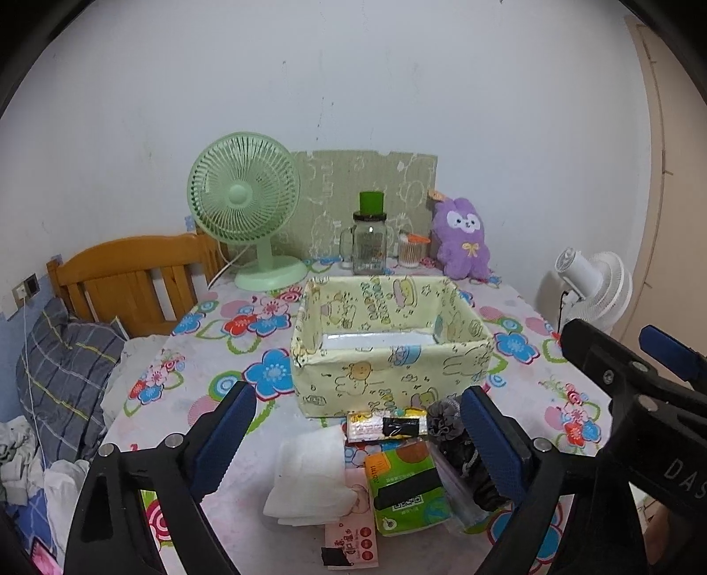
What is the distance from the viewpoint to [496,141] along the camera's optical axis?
570mm

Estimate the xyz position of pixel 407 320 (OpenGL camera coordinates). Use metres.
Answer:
(0.073, -0.017, -0.388)

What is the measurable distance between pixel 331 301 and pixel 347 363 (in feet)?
0.50

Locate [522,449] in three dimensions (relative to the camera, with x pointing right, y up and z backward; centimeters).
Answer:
(4.9, -4.1, -6.1)

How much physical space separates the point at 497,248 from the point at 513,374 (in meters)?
0.53

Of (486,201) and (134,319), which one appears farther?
(134,319)

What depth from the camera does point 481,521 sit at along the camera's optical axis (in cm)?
16.7

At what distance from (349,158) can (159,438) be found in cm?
67.2

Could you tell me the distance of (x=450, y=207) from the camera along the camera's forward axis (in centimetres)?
61.7

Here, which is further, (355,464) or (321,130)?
(321,130)

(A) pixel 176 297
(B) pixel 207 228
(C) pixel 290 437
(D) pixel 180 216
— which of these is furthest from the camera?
(A) pixel 176 297

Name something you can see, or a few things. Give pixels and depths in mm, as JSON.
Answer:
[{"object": "yellow cartoon-print fabric box", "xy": [390, 335], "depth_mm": 393}, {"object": "pink packet", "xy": [353, 537], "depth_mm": 156}, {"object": "dark folded umbrella", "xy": [468, 459], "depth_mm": 201}, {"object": "small yellow pack", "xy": [386, 424], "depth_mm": 225}, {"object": "green tissue pack", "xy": [407, 487], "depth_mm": 174}, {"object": "purple plush rabbit", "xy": [462, 239], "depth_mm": 584}]

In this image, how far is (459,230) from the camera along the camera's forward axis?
0.59 meters

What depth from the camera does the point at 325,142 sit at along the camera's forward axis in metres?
0.57

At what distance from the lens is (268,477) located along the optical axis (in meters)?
0.21

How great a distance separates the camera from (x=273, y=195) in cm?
42.8

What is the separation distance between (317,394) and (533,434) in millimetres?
249

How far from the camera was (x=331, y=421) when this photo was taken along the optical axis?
277mm
